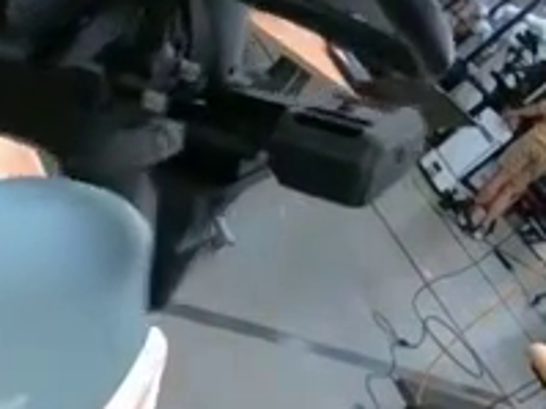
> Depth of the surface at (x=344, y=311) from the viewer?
About 12.8 ft
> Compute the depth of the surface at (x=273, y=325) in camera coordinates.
About 10.6 ft
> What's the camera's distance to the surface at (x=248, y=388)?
About 9.2 ft
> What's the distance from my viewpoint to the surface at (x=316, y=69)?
About 9.5 ft
